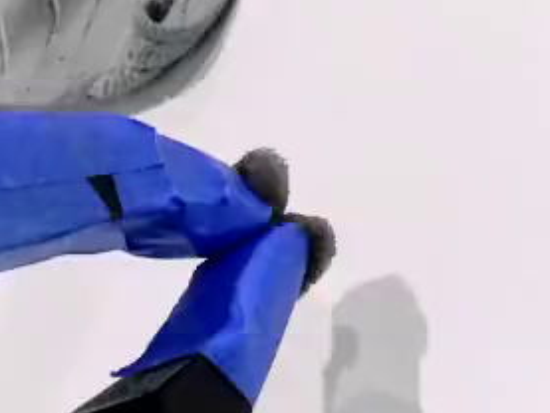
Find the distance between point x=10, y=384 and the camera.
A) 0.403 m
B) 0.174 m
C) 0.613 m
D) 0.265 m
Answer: D
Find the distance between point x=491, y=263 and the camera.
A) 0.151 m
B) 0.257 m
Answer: A
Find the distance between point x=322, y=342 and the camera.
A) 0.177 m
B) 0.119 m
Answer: A
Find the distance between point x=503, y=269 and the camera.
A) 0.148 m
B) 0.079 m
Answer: A
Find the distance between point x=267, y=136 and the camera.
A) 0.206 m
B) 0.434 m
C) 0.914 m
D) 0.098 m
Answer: A
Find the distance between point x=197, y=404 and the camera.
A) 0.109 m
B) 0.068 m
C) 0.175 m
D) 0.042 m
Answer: A
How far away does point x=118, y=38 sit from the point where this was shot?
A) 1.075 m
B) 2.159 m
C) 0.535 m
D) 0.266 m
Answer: D
